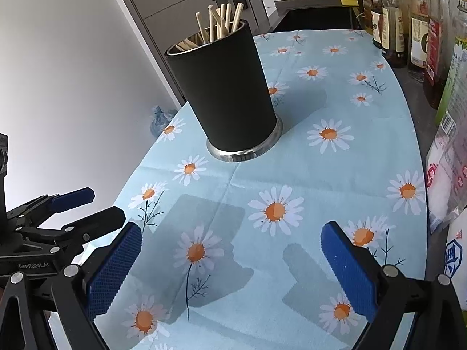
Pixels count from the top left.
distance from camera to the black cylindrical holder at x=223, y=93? Maybe 24.2 centimeters.
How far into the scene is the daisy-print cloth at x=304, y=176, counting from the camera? Maybe 25.6 centimeters.
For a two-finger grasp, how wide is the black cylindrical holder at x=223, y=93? The black cylindrical holder at x=223, y=93: about 9.8 centimeters.
